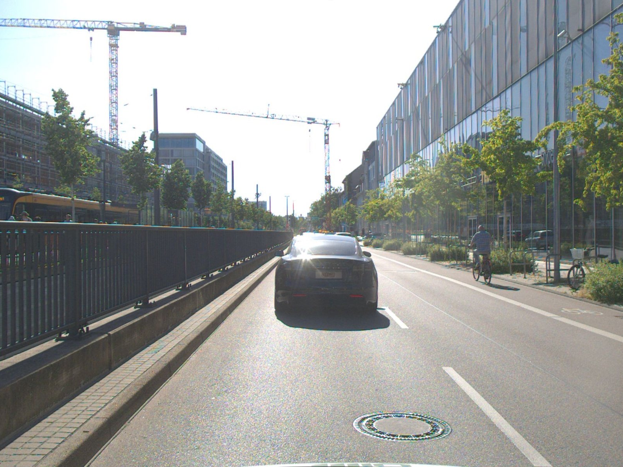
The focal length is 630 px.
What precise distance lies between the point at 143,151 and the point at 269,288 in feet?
68.6

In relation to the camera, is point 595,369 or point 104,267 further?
point 595,369

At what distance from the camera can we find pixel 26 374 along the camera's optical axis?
4298mm

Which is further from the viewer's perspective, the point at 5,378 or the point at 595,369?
the point at 595,369

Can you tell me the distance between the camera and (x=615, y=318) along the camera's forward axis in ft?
37.8

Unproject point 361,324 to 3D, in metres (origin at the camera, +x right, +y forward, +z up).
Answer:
(0.82, 10.30, -1.43)

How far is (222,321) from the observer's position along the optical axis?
10274 mm

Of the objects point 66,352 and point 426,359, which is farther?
point 426,359

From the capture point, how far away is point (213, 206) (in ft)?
211

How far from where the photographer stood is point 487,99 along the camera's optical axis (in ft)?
128

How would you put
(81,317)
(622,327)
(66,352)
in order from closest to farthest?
(66,352)
(81,317)
(622,327)

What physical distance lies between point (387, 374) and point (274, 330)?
3341 mm

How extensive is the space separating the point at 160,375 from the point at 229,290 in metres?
7.91

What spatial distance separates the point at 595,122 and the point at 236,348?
11.2 metres

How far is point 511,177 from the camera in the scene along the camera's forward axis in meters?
23.5

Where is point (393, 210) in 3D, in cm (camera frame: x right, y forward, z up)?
(725, 5560, 194)

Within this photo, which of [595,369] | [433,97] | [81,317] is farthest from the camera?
[433,97]

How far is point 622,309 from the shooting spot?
1290cm

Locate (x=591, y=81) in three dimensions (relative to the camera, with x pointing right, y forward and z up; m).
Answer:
(6.71, 14.88, 3.46)

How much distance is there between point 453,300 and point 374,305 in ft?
10.8

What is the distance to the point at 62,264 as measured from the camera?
550 cm

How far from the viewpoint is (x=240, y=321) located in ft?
34.8

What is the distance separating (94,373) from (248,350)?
8.48 ft
